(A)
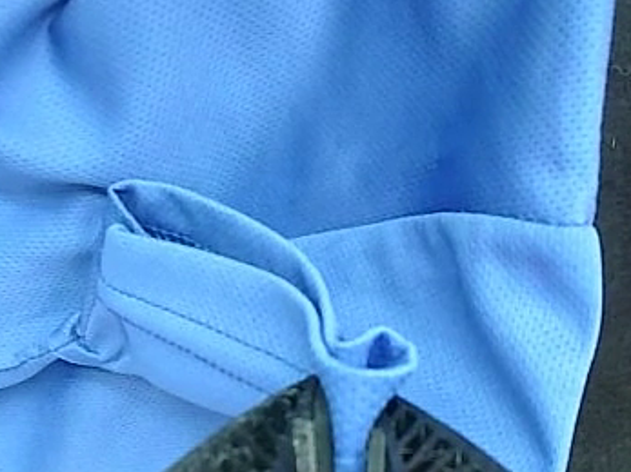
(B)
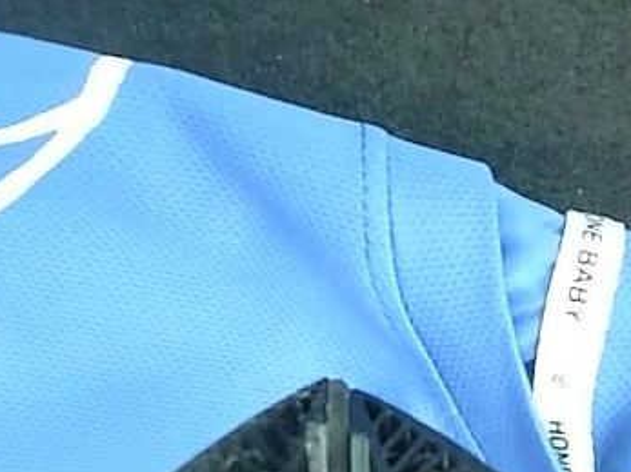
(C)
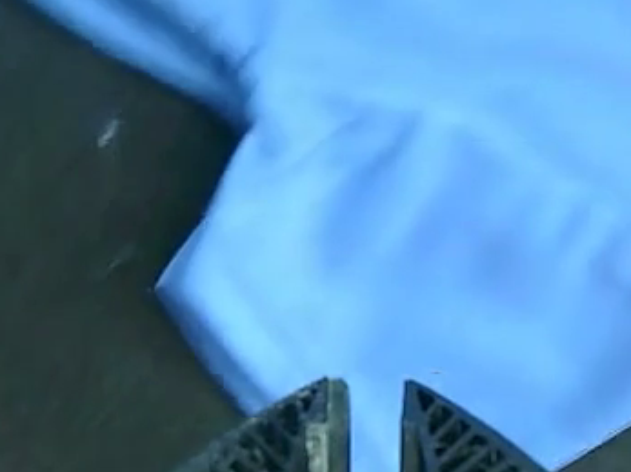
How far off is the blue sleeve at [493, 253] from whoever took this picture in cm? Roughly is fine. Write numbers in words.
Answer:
twenty-one centimetres
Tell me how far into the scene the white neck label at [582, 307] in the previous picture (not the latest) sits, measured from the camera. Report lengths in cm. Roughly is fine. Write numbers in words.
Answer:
fourteen centimetres
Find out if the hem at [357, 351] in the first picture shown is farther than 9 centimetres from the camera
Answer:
yes
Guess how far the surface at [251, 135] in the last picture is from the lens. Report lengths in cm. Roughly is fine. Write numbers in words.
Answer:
twenty-one centimetres
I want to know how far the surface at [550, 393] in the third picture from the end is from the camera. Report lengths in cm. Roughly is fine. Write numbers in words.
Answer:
fifteen centimetres
